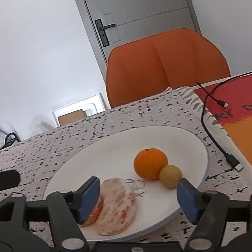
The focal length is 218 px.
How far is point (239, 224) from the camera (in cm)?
16.7
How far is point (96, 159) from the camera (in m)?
0.320
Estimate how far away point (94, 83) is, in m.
1.762
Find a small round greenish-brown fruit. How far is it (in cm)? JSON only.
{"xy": [170, 175], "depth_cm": 23.5}
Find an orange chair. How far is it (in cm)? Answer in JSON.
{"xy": [166, 66], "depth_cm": 82.8}
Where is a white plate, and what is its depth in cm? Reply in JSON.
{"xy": [192, 142], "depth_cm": 26.0}
